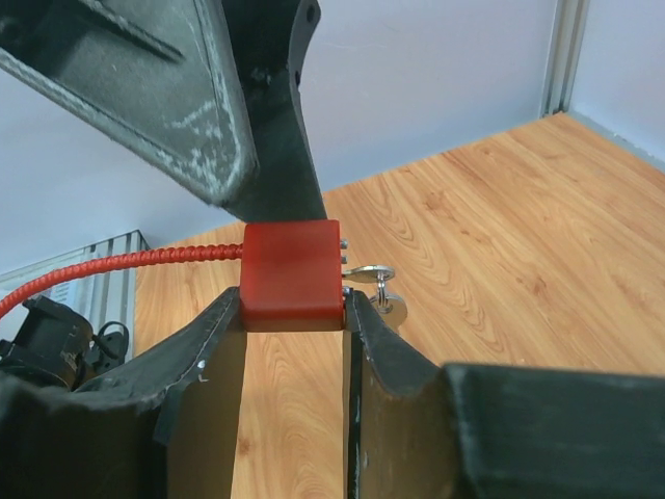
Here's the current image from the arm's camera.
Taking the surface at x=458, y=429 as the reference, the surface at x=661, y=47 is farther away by 0.543 m.
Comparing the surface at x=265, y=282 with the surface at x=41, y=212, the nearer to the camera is the surface at x=265, y=282.
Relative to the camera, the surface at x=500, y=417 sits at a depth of 0.032 m.
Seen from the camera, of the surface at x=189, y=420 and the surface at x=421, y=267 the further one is the surface at x=421, y=267.
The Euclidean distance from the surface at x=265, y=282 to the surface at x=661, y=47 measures 0.675 m.
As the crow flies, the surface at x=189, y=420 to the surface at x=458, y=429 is 0.063 m.
